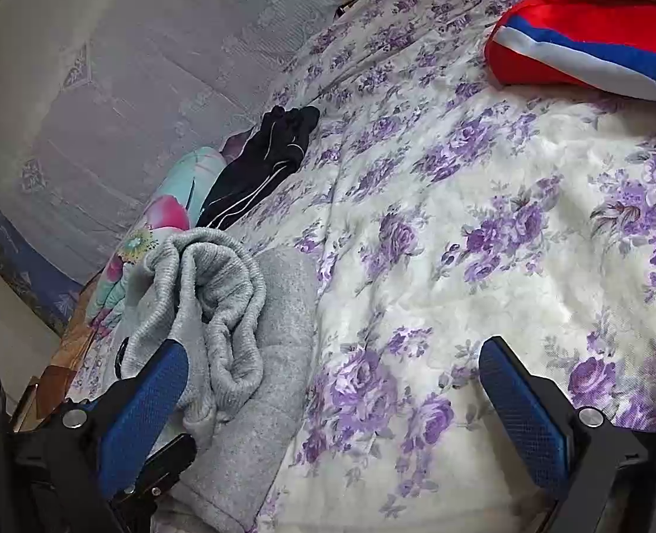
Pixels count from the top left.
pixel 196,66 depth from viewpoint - 75.7cm
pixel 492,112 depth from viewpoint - 21.3cm
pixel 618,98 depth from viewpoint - 12.4cm
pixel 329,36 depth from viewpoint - 61.0cm
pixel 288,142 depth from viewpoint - 52.5cm
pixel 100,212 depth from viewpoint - 104.4cm
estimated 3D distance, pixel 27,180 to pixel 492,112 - 140.8cm
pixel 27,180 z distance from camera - 93.8cm
